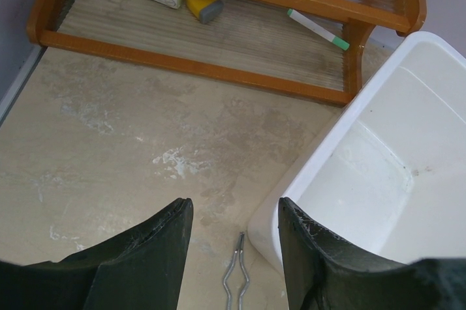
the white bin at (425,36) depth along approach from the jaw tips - 238 mm
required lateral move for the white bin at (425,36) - Right
